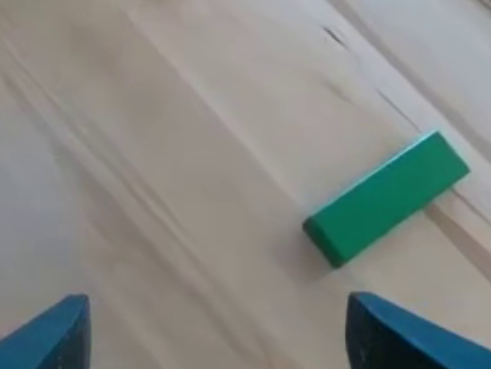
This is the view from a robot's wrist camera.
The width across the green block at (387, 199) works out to 1.0 inches.
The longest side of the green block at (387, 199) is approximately 3.0 inches.
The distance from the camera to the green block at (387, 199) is 9.8 inches.
